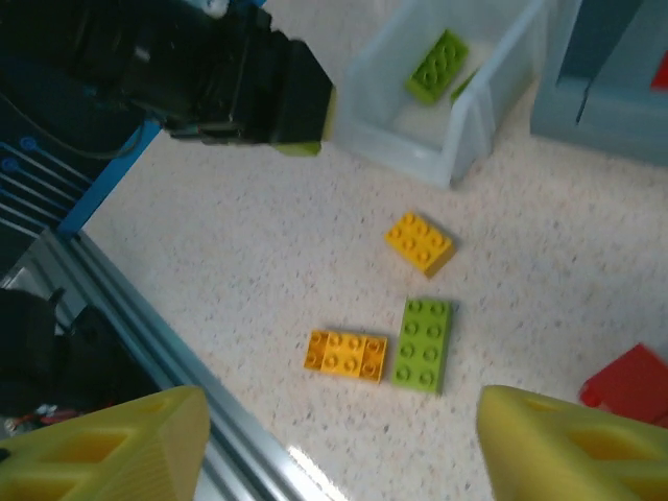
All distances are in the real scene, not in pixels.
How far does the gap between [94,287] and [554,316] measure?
1.622ft

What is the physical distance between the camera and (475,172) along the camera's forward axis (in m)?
0.344

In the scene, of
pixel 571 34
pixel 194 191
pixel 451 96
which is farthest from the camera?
pixel 194 191

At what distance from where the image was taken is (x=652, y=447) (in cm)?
6.3

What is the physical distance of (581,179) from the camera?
11.98 inches

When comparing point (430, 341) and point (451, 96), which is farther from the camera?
point (451, 96)

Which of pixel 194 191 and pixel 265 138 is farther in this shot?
pixel 194 191

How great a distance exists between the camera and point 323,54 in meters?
0.500

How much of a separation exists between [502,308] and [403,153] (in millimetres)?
144

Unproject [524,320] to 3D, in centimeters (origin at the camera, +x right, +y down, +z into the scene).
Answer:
(13.0, 4.6, 28.0)

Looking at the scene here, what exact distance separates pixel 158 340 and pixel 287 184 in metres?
0.209

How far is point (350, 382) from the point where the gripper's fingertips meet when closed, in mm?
229

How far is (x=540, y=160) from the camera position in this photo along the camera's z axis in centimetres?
32.4

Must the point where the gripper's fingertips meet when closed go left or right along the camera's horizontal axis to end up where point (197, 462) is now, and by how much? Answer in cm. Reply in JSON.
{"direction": "left", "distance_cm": 3.2}

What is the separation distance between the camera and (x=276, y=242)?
40.4 cm

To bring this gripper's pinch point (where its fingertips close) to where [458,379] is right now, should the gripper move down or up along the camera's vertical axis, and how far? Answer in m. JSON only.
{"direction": "down", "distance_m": 0.052}

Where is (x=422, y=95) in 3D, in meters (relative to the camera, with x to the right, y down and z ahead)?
(0.081, -0.148, 0.378)

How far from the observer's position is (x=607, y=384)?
22.0 centimetres

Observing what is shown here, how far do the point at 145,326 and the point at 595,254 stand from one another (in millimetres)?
418

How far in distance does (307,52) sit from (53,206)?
0.554 m

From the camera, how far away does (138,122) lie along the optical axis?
638mm

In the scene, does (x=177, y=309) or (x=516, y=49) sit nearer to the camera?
(x=516, y=49)

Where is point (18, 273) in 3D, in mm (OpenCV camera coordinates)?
(-457, 28, 582)

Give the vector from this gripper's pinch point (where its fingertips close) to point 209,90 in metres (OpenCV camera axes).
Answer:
(-0.064, -0.116, 0.109)

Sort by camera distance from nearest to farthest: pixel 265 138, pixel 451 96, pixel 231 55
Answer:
pixel 231 55, pixel 265 138, pixel 451 96

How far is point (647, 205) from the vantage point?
0.912 ft

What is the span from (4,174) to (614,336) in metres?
0.706
